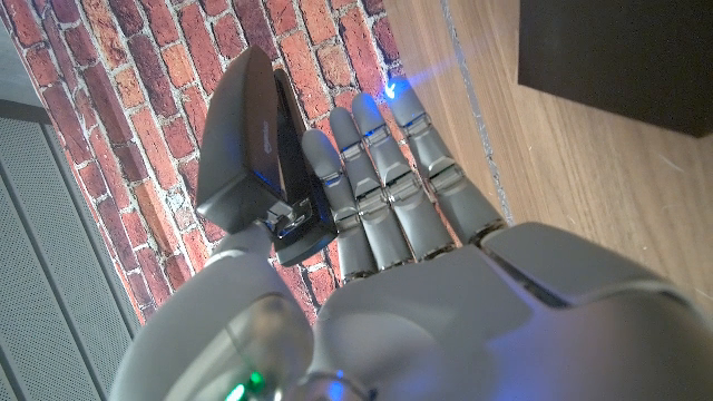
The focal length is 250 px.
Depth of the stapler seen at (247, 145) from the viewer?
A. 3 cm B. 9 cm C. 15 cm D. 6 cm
B. 9 cm
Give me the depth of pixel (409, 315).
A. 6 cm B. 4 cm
A. 6 cm
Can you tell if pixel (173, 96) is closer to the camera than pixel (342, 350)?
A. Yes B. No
B. No
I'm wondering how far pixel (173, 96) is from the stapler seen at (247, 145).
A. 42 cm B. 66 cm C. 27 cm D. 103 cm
B. 66 cm
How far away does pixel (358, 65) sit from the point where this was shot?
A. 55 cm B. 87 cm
A. 55 cm
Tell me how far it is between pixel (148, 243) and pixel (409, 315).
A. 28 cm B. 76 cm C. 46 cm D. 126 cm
B. 76 cm
